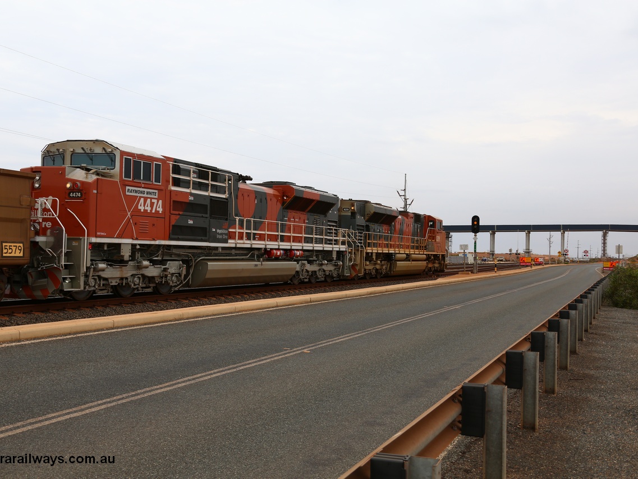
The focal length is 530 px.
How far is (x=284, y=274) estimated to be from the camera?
22173mm

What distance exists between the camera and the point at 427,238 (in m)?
39.7

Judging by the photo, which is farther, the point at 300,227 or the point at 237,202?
the point at 300,227

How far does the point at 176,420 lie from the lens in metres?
5.80

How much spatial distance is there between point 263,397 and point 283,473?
2184 millimetres

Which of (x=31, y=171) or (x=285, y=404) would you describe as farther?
(x=31, y=171)

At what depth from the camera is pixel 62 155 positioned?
14.9 meters

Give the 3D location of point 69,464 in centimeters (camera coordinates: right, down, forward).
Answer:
(-220, 198, 464)

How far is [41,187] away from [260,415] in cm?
1086

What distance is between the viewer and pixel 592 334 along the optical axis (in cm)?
1421

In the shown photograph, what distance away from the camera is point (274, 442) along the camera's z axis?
5.35 m

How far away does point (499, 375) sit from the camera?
18.4 feet

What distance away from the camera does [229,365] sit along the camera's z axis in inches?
330

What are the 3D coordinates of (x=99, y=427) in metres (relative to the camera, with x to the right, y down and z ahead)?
(-2.29, 1.96, 5.50)

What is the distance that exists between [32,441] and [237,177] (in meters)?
15.1

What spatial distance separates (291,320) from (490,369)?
8.53m

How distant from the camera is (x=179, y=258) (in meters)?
17.3

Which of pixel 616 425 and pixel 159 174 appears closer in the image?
pixel 616 425

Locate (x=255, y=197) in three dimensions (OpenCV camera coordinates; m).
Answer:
(-2.52, -1.65, 20.88)

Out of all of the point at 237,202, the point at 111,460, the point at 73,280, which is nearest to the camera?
the point at 111,460

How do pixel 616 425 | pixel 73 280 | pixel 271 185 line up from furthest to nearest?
pixel 271 185, pixel 73 280, pixel 616 425

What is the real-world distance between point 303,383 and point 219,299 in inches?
405

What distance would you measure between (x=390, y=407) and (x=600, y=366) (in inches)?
214
